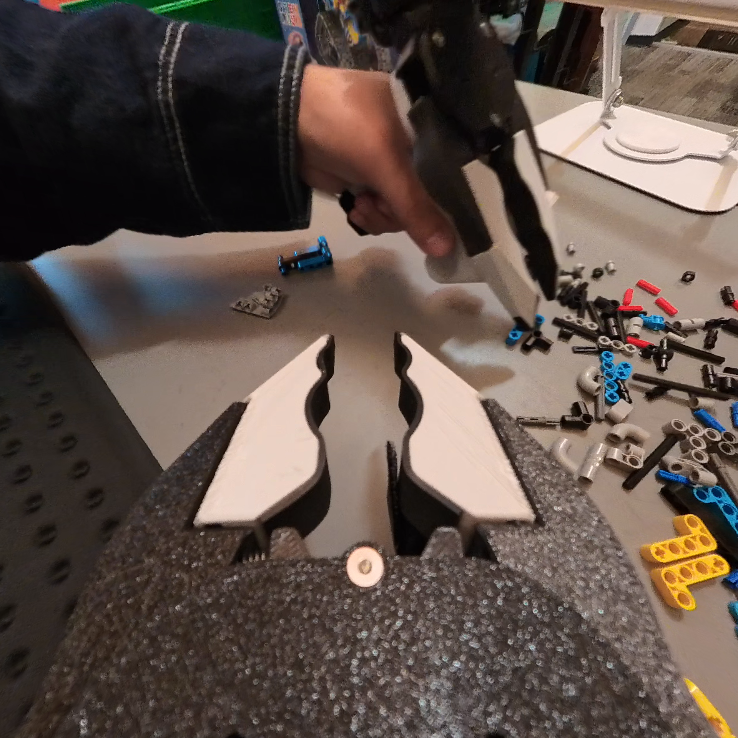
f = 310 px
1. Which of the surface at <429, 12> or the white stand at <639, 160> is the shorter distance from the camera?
the surface at <429, 12>
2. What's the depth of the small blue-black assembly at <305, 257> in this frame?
276 mm
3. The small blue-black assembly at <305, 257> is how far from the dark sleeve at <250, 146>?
98 mm
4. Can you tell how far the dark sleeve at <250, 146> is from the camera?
185 mm
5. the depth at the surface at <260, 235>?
312 mm
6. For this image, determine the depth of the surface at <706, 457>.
167 mm
